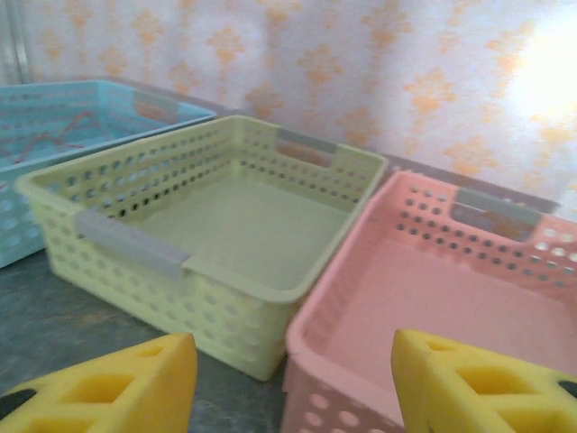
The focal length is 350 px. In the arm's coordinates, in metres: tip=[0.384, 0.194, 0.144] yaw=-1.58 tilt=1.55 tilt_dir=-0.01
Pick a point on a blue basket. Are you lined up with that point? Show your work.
Blue basket: at (23, 216)
Going straight down, the gripper lands: below the image
Gap right in the image ≈ -0.193 m
Gap up in the image ≈ 0.167 m
Image right, in the arm's axes = (cos(yaw), sin(yaw)) = (cos(-1.58), sin(-1.58)) = (-0.009, -1.000)
Image up, in the arm's axes = (-sin(yaw), cos(yaw)) = (1.000, -0.009)
Move = gap right * image right + gap up * image up = -0.193 * (-0.009, -1.000) + 0.167 * (1.000, -0.009) = (0.169, 0.191) m
New position = tip + move = (0.384, 0.194) + (0.169, 0.191) = (0.553, 0.385) m
Length of the move = sqrt(0.169^2 + 0.191^2) = 0.255 m
Lined up (within 0.02 m)? 0.255 >= 0.02, so no
